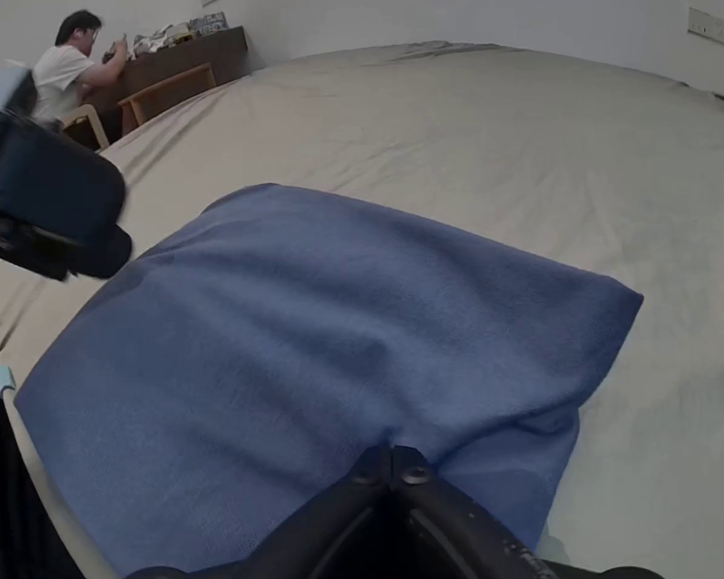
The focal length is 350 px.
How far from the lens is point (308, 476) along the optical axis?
110 mm

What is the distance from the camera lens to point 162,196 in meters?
0.344

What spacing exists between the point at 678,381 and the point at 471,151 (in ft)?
0.830

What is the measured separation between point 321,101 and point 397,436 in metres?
0.560

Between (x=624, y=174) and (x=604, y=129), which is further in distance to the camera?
(x=604, y=129)

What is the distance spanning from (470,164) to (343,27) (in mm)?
1390

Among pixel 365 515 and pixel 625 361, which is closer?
pixel 365 515

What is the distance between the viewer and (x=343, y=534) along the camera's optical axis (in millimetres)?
63

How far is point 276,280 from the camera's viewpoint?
0.502 feet

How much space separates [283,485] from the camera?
10.9 centimetres

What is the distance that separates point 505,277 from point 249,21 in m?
1.910

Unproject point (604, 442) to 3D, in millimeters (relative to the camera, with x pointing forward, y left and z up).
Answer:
(100, -91, -58)

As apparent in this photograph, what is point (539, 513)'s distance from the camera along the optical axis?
87mm

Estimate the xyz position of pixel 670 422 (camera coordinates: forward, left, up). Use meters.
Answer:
(0.095, -0.126, -0.055)

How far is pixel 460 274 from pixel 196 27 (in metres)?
2.030

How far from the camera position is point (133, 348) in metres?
0.153

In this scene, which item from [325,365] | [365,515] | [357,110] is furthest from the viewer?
[357,110]

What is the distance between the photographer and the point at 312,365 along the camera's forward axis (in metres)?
0.131

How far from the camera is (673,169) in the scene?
0.780ft

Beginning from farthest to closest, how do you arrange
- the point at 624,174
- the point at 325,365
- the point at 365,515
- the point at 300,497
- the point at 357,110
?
the point at 357,110 → the point at 624,174 → the point at 325,365 → the point at 300,497 → the point at 365,515

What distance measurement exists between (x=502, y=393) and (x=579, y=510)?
5.3 centimetres

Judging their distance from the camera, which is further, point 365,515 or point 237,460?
point 237,460

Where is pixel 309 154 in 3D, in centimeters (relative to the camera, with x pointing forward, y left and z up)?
(33.8, 5.6, 13.9)
